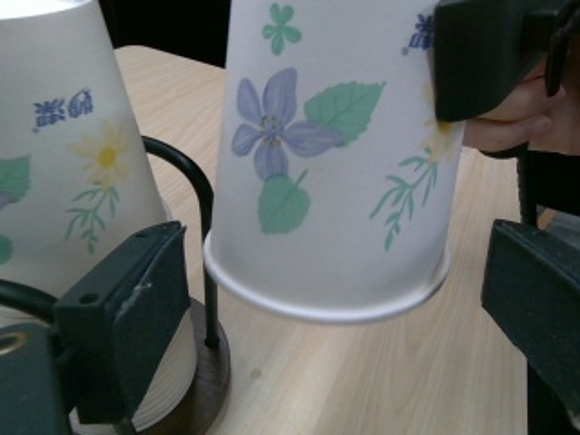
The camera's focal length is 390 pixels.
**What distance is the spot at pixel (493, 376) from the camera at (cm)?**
24.2 centimeters

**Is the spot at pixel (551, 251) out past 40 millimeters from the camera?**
Yes

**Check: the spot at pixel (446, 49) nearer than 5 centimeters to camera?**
No

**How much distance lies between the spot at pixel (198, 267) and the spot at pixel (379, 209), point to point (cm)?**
22.5 centimeters

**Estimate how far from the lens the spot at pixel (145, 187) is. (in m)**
0.130 meters

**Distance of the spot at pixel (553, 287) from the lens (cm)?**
7.1 centimeters

